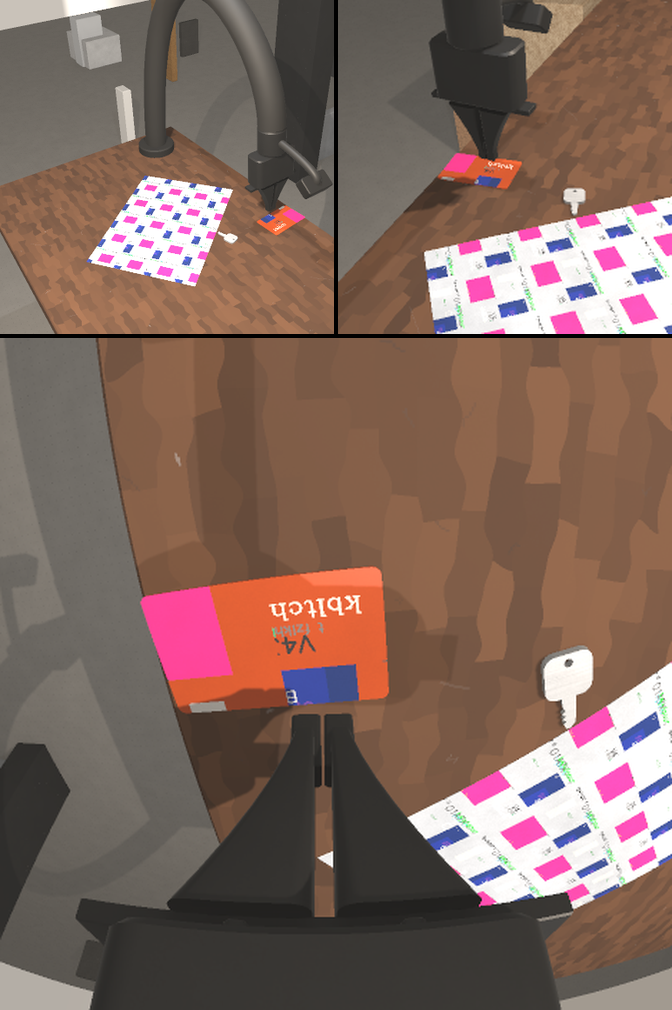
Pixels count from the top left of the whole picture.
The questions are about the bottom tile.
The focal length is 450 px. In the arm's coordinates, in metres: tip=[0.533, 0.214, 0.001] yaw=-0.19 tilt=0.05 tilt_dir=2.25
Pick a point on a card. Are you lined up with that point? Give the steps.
Card: pixel (273, 640)
Where the gripper would land: (324, 674)
Gap right in the image ≈ -0.018 m
Gap up in the image ≈ 0.014 m
Image right, in the arm's axes = (cos(yaw), sin(yaw)) = (cos(-0.19), sin(-0.19)) = (0.982, -0.189)
Image up, in the arm's axes = (-sin(yaw), cos(yaw)) = (0.189, 0.982)
Move = gap right × image right + gap up × image up = -0.018 × (0.982, -0.189) + 0.014 × (0.189, 0.982) = (-0.015, 0.017) m
Goal = tip + move = (0.533, 0.214) + (-0.015, 0.017) = (0.518, 0.231) m
Distance to move = √((-0.015)² + 0.017²) = 0.023 m
Lined up (within 0.02 m)? 0.023 ≥ 0.02, so no
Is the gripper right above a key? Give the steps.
Key: pixel (567, 679)
Where the gripper would land: (324, 674)
Gap right in the image ≈ 0.098 m
Gap up in the image ≈ 0.000 m
Image right, in the arm's axes = (cos(yaw), sin(yaw)) = (cos(-0.19), sin(-0.19)) = (0.982, -0.189)
Image up, in the arm's axes = (-sin(yaw), cos(yaw)) = (0.189, 0.982)
Move = gap right × image right + gap up × image up = 0.098 × (0.982, -0.189) + 0.000 × (0.189, 0.982) = (0.096, -0.019) m
Goal = tip + move = (0.533, 0.214) + (0.096, -0.019) = (0.629, 0.195) m
Distance to move = √(0.096² + (-0.019)²) = 0.098 m
Lined up (within 0.02 m)? 0.098 ≥ 0.02, so no
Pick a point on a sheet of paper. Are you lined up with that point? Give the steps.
Sheet of paper: pixel (620, 780)
Where the gripper would land: (324, 674)
Gap right in the image ≈ 0.160 m
Gap up in the image ≈ -0.068 m
Image right, in the arm's axes = (cos(yaw), sin(yaw)) = (cos(-0.19), sin(-0.19)) = (0.982, -0.189)
Image up, in the arm's axes = (-sin(yaw), cos(yaw)) = (0.189, 0.982)
Move = gap right × image right + gap up × image up = 0.160 × (0.982, -0.189) + (-0.068) × (0.189, 0.982) = (0.144, -0.097) m
Goal = tip + move = (0.533, 0.214) + (0.144, -0.097) = (0.677, 0.117) m
Distance to move = √(0.144² + (-0.097)²) = 0.174 m
Lined up (within 0.02 m)? 0.174 ≥ 0.02, so no
